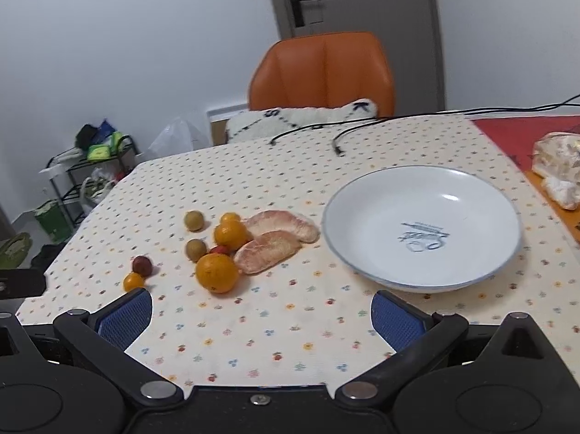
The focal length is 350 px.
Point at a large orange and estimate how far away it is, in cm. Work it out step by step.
Location: (218, 274)
Edge pixels: (197, 263), (236, 282)
Apparent span = √((236 − 197)² + (282 − 263)²) = 43 px
True span ≈ 4.2 cm
Distance from the camera = focal length × true span ÷ apparent span = 350 × 4.2 ÷ 43 = 34.2 cm
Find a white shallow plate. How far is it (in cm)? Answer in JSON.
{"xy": [414, 228], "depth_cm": 34.8}
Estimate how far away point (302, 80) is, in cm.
104.2
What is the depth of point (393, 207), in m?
0.383
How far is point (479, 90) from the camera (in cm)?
125.5
